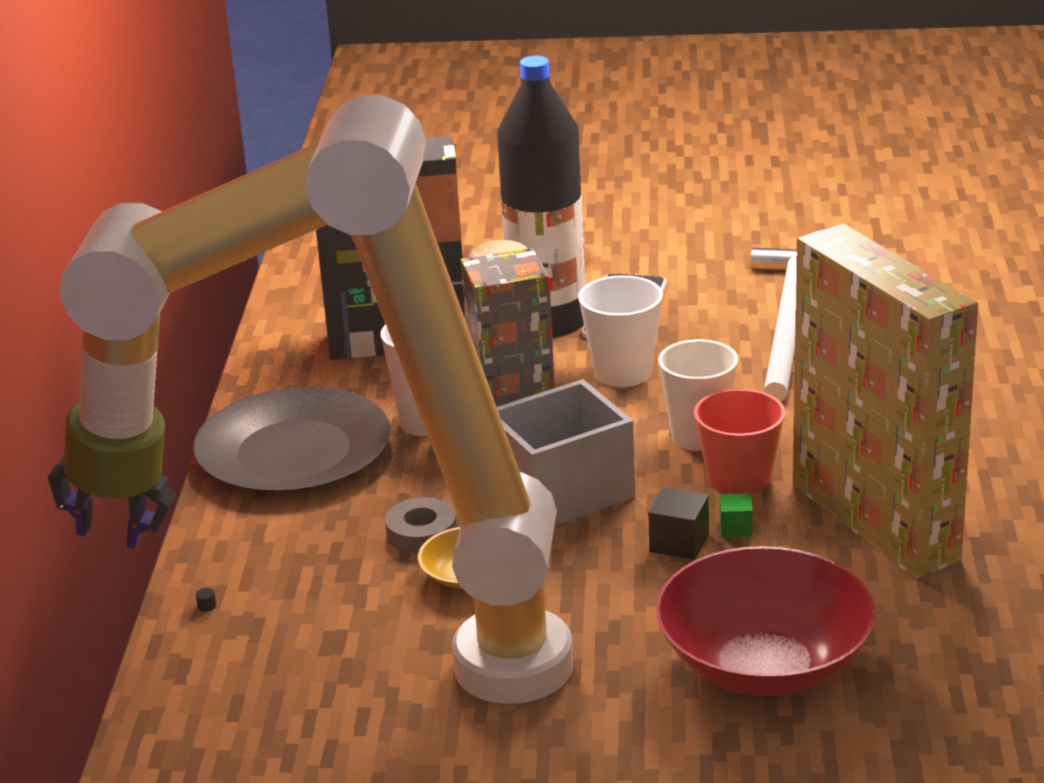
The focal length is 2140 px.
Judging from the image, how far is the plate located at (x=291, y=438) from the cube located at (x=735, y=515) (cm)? 49 centimeters
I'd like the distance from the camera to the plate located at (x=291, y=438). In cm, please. 222 centimeters
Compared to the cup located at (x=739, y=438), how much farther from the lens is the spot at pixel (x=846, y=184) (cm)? 65 centimeters
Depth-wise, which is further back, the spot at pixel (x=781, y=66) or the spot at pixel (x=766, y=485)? the spot at pixel (x=781, y=66)
